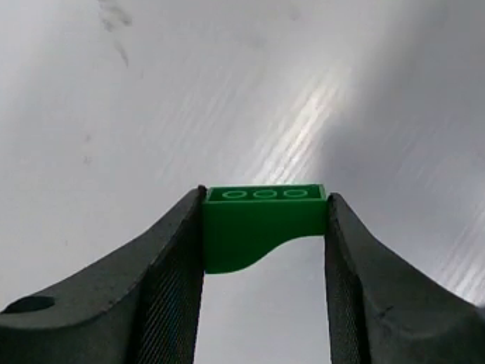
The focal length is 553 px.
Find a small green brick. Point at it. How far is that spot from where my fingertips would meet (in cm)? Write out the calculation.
Where the fingertips would meet: at (266, 203), depth: about 14.9 cm
Small green brick: at (263, 225), depth: about 13.6 cm
Ahead = object depth - fingertip depth = 13.6 - 14.9 = -1.3 cm
Right of the fingertips: about 0.0 cm
Down from the fingertips: about 0.4 cm
Total distance = sqrt(ahead^2 + right^2 + down^2) = sqrt((-1.3)^2 + 0.0^2 + 0.4^2) = 1.4 cm
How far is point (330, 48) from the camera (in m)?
0.281
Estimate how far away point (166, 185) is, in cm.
29.9
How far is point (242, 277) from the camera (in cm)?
29.7
